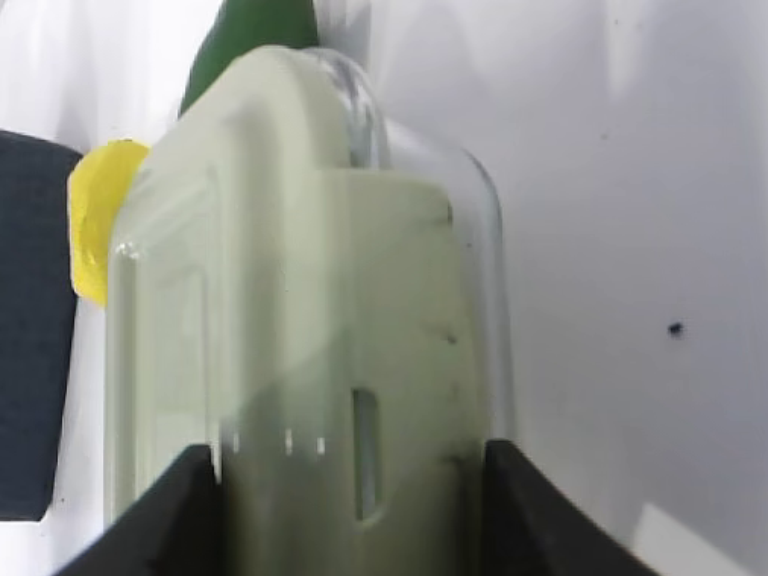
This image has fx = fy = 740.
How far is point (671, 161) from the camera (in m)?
0.121
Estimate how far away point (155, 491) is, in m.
0.099
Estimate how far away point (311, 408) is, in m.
0.097
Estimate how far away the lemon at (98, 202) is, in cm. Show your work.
Actual size ≈ 6.0 cm
Opposite edges: (74, 288), (116, 140)
Size in pixels = √((116 - 74)² + (288 - 140)²) = 154 px
Depth = focal length · actual size / size in pixels = 740 · 6.0 / 154 = 28.8 cm
